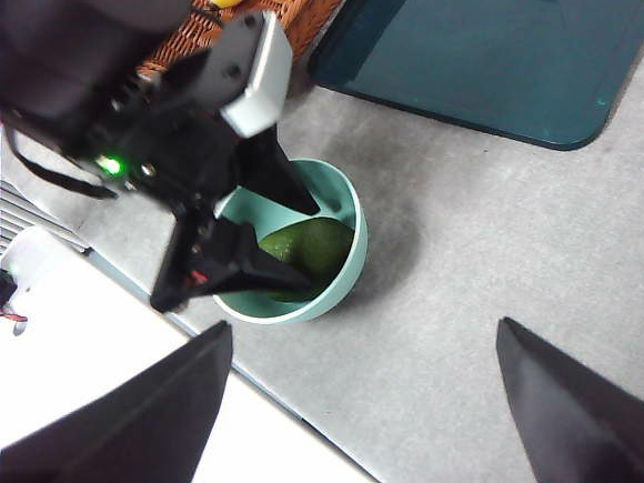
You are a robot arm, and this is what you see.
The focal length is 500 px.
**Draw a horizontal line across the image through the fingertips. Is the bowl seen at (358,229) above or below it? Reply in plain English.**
The bowl seen at (358,229) appears above the fingertips in the image.

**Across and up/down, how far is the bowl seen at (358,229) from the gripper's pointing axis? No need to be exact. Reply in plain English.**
To center the bowl seen at (358,229) on the tool axis, the gripper moves 4 millimeters left and 51 millimeters down.

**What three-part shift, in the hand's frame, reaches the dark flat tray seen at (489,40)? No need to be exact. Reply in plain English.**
Head 100 millimeters right, 57 millimeters up and 323 millimeters forward.

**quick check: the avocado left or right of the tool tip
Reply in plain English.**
Should be left.

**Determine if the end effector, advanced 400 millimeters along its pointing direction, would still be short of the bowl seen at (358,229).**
No.

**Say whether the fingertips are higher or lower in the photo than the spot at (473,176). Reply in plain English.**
In the photo, the fingertips appear lower than the spot at (473,176).

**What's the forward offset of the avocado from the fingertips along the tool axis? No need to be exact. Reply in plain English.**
Close to 197 millimeters.

